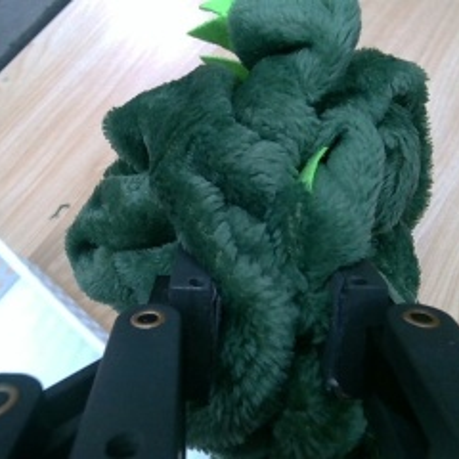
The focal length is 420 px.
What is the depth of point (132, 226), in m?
0.096
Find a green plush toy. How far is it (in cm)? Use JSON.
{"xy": [266, 174], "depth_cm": 7.6}
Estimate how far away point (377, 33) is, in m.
0.354
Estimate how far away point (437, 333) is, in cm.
6.6
